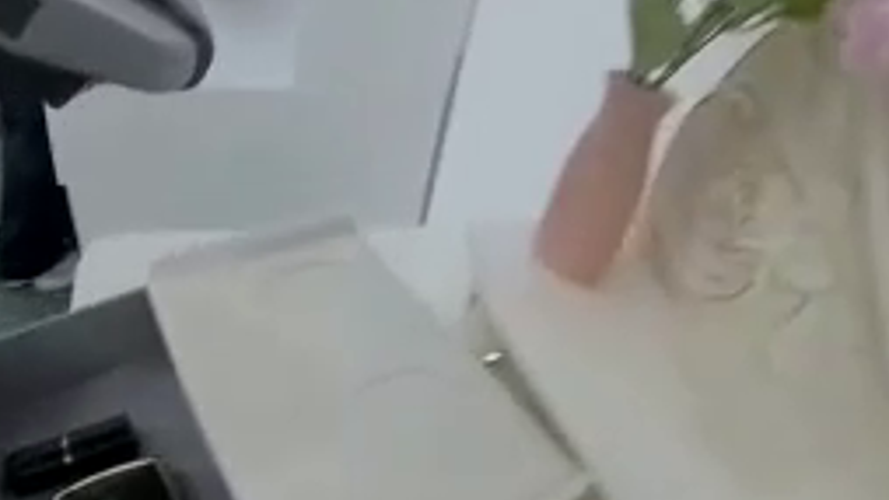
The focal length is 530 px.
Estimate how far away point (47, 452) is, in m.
0.223
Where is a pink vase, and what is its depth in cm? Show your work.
Position in the image: (607, 166)
Opposite edges: (563, 164), (641, 196)
Size in the image = sqrt((641 - 563)^2 + (196 - 164)^2) = 84 px
True size: about 5.3 cm
Depth = focal length * true size / size in the image = 530 * 5.3 / 84 = 33.4 cm
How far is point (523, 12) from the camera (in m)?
0.626
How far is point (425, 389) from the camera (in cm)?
27.5
